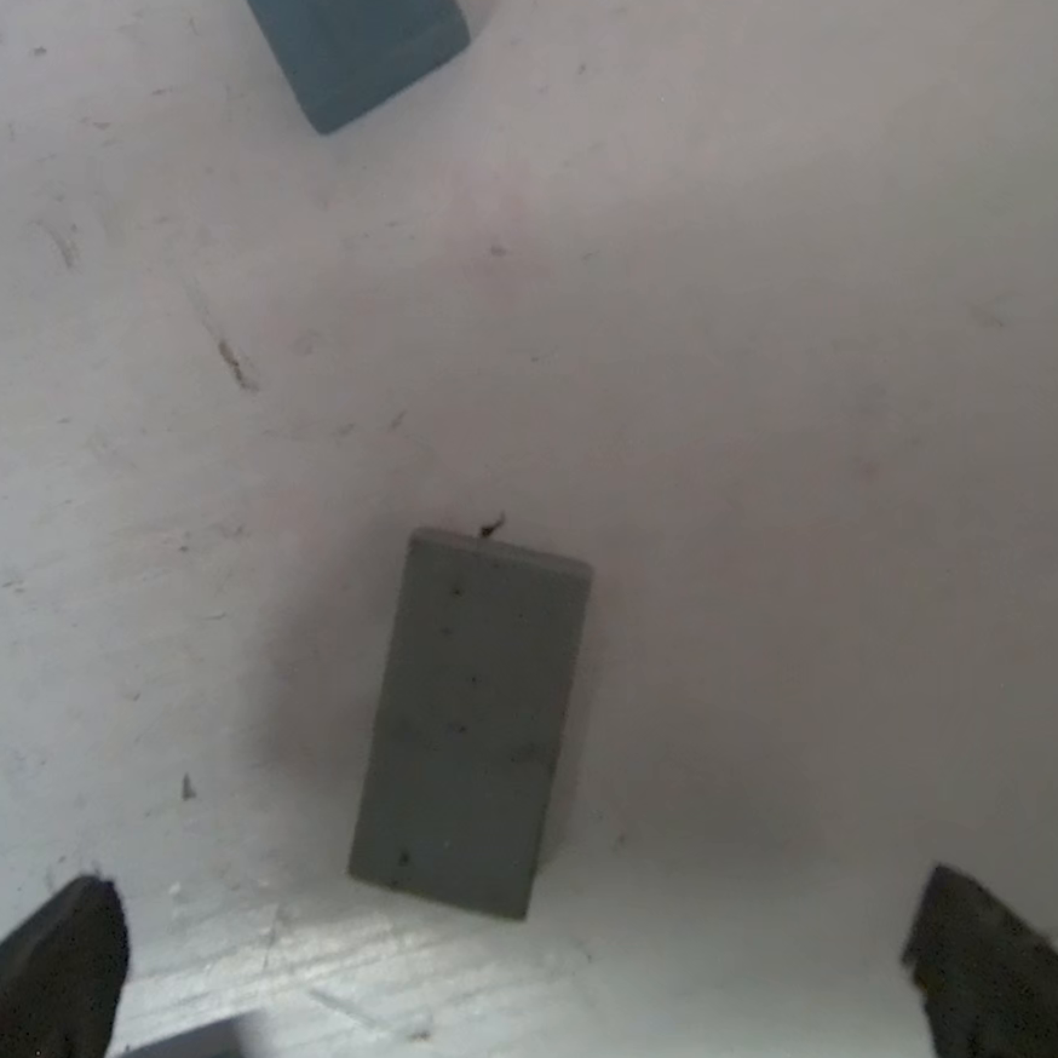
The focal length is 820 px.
To fit around the grey eraser, the fingers should spread 26 mm.
The camera sees the grey eraser at a depth of 110 mm.
